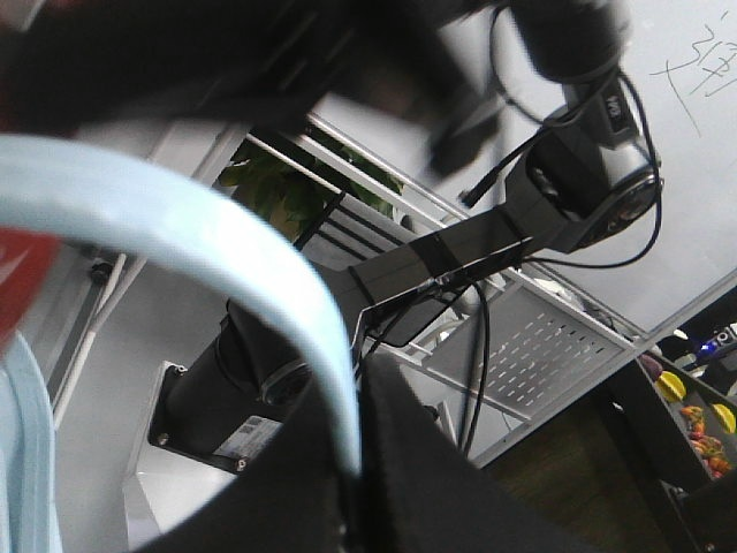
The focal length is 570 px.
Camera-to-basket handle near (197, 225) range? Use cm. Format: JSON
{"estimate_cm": 7.9}
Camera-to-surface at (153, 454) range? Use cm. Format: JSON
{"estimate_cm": 44.9}
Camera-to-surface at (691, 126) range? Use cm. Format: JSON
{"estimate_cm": 97.9}
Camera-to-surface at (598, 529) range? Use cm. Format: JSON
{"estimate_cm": 127.7}
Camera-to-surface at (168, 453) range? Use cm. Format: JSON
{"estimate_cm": 46.2}
